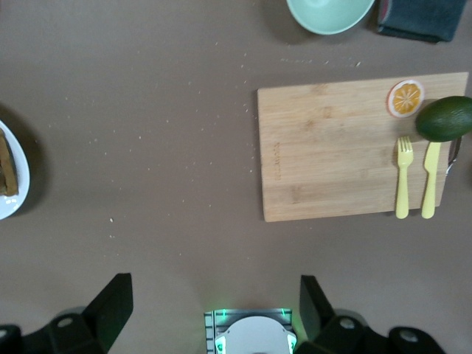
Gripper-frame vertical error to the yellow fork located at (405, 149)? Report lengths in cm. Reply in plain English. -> Seen from the wrist camera, the yellow fork located at (405, 149) sits off the gripper axis vertically, at 7.2 cm up.
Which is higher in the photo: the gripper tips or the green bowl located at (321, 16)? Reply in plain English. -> In the photo, the green bowl located at (321, 16) appears higher than the gripper tips.
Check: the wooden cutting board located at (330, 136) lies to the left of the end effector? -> no
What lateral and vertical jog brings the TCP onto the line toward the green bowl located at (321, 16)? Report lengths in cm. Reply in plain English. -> The lateral and vertical move bringing the gripper in line with the green bowl located at (321, 16) is 13.1 cm right and 25.7 cm up.
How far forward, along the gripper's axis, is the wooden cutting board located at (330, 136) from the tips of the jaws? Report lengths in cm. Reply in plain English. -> Measured along the approach axis, the fingertips are short of the wooden cutting board located at (330, 136) by 31.5 cm.
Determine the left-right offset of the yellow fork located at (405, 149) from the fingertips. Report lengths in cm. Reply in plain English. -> Compared with the fingertips, the yellow fork located at (405, 149) sits off to the side by 29.4 cm right.
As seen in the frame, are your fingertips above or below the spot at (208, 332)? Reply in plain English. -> The fingertips appear above the spot at (208, 332) in the frame.
